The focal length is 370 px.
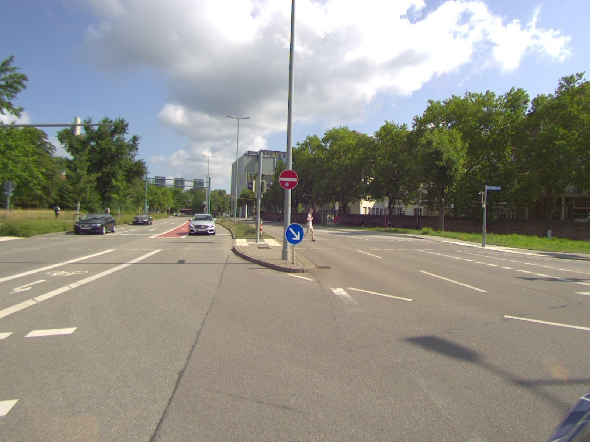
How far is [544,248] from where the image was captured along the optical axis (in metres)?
20.7

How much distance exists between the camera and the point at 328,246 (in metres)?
17.2

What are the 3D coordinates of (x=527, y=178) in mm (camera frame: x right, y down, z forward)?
(26871, -4753, 41980)

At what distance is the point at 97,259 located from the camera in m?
11.8

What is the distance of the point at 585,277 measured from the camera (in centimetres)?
913

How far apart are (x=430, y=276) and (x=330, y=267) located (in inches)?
106

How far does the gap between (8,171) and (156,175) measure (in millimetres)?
34580

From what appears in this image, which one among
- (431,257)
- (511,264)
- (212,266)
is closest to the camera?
(212,266)

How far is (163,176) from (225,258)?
56602 millimetres

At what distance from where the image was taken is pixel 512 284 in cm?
801

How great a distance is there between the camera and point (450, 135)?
3280 cm

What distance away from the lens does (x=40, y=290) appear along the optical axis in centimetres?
708

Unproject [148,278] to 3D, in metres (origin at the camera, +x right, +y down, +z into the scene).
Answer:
(-3.35, 1.27, 8.44)

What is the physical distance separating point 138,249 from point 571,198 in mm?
61145

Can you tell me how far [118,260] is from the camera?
1161 cm

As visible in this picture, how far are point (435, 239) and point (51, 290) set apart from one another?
72.7 feet

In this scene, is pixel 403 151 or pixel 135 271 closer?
pixel 135 271

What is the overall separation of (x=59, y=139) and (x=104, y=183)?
10.2m

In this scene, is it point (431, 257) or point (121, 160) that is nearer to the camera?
point (431, 257)

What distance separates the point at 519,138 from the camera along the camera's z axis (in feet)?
141

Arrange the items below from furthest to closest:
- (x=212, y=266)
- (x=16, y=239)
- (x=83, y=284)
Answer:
(x=16, y=239) > (x=212, y=266) > (x=83, y=284)

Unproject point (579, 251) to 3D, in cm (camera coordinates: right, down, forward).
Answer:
(1555, 162, 1987)
